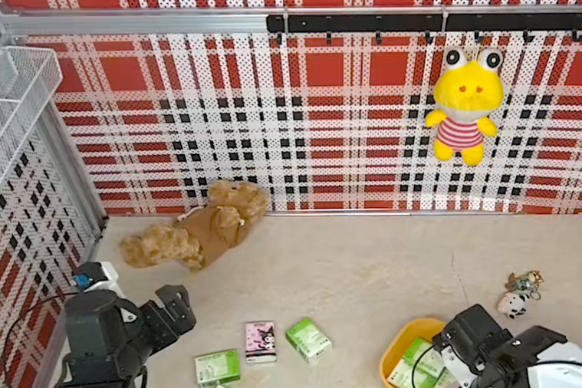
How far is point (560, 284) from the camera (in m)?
1.117
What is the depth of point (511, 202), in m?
1.273
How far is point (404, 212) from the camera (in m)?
1.292
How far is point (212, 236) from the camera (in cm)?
108.9
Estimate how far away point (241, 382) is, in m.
0.983
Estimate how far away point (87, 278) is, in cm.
71.1
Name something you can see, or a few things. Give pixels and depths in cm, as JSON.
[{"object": "pink tissue pack", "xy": [260, 337], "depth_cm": 101.3}, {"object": "green tissue pack", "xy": [219, 366], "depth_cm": 97.3}, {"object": "brown teddy bear", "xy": [231, 209], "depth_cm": 106.9}, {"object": "small keychain toy", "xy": [512, 302], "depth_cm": 106.9}]
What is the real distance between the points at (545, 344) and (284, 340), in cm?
52.0
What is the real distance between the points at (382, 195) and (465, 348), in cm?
60.6
